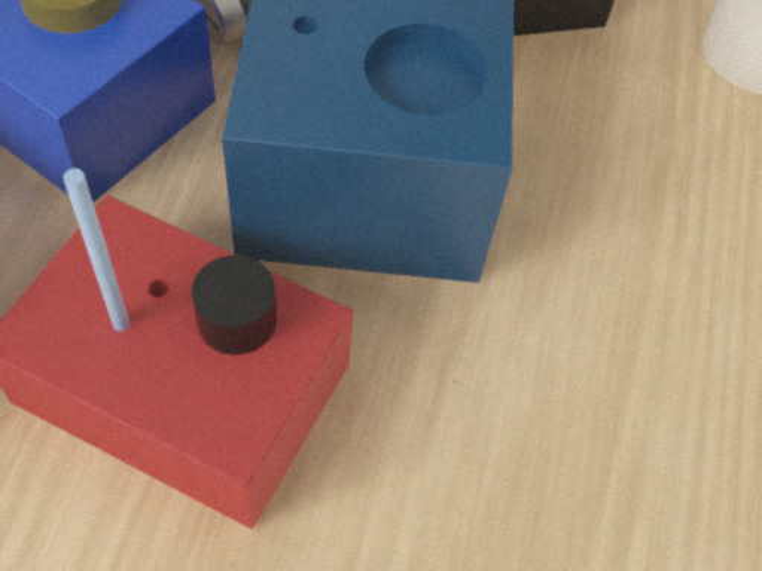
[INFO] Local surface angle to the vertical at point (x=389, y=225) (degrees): 0
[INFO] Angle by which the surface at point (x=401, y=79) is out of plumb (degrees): 90
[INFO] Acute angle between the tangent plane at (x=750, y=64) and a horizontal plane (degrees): 86
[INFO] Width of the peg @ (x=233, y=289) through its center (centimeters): 2
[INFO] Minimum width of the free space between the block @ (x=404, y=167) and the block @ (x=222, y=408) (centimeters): 2
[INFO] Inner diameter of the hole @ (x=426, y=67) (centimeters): 4
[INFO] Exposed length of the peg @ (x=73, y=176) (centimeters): 7
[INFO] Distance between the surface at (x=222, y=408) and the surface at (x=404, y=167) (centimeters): 9
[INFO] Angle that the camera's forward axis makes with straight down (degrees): 32
